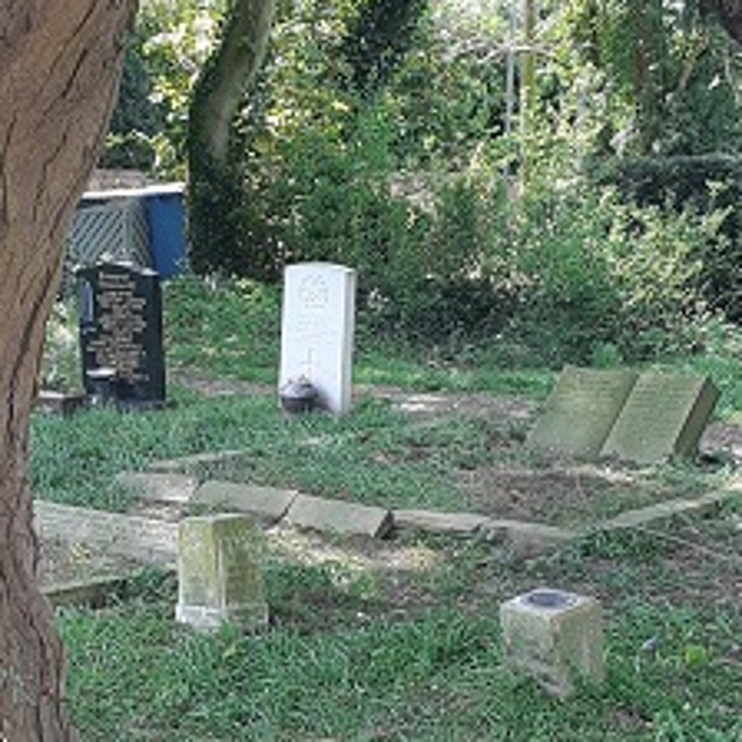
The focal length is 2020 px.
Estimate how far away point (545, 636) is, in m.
5.590
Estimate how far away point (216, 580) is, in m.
6.340
